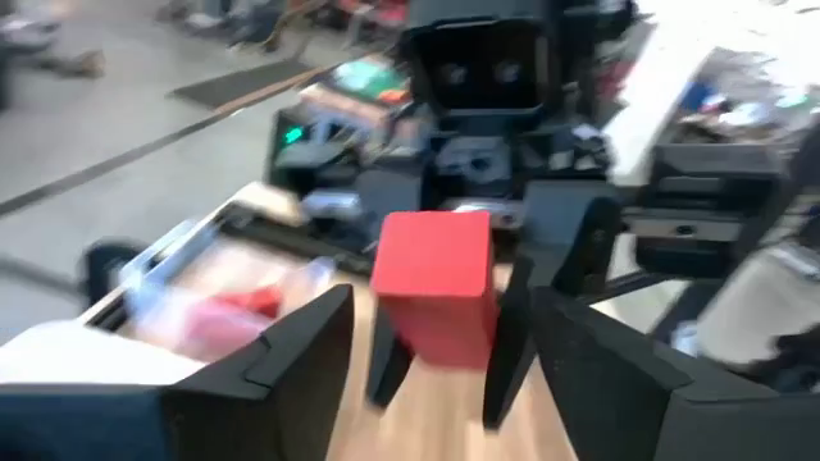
Input: Tell me the up/down offset of the block located at <434, 274> relative to the end effector's line of sight in the wrist image.
Output: Up: 0.8 cm.
Input: Tell me the distance from the viewpoint to the block located at <434, 274>.
Output: 11.0 cm.
Input: The block located at <434, 274>, left or right of the fingertips, and how much?
Output: Left: 0.4 cm.
